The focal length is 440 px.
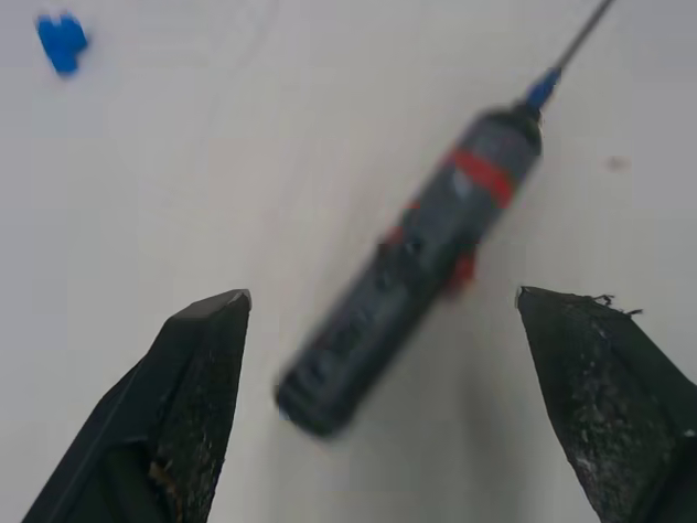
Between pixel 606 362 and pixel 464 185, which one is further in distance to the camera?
pixel 464 185

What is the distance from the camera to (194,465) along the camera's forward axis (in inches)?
2.64

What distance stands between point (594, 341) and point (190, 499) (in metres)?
0.07

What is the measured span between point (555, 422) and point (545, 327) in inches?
0.73

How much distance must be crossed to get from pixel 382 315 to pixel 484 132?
8.0 centimetres

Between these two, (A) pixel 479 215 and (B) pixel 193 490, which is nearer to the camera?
(B) pixel 193 490

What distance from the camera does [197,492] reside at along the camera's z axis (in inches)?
2.69

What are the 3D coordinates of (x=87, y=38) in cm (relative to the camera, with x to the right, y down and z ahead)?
(-23.7, -20.3, 38.9)

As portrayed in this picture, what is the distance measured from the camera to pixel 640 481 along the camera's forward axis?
61mm

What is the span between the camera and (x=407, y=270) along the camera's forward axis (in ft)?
0.47

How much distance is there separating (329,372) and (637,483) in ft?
0.27

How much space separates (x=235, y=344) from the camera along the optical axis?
9.2 cm

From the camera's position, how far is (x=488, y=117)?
165 millimetres

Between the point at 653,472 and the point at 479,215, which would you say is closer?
the point at 653,472

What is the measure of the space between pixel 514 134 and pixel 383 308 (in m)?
0.08

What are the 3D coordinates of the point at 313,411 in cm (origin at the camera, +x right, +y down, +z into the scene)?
(-1.0, 4.3, 12.5)

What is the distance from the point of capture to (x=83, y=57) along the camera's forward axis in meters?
0.38

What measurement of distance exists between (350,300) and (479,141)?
0.250 ft

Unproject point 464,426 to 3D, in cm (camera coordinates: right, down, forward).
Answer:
(3.3, 4.7, 12.2)

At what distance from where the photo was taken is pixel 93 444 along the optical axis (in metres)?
0.06

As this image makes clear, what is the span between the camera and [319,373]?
0.13m
